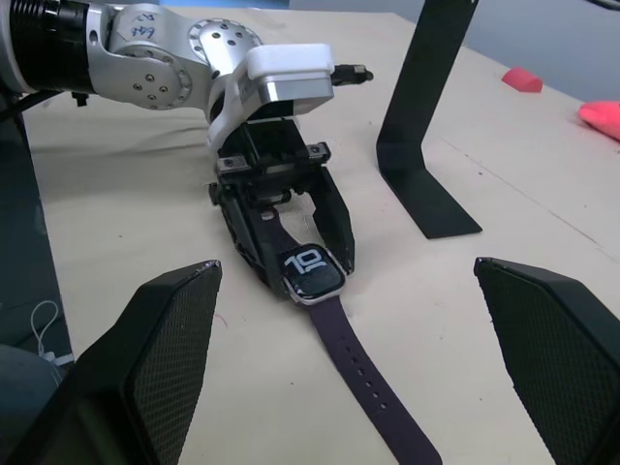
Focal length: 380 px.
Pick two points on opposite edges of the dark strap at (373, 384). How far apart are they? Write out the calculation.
Real size ≈ 1.8 cm
Edges: (355, 396), (383, 378)
Size in the image = √((383 − 355)² + (396 − 378)²) = 33 px
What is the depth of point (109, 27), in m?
0.24
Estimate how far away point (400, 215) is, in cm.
31.0
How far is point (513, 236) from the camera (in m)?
0.32
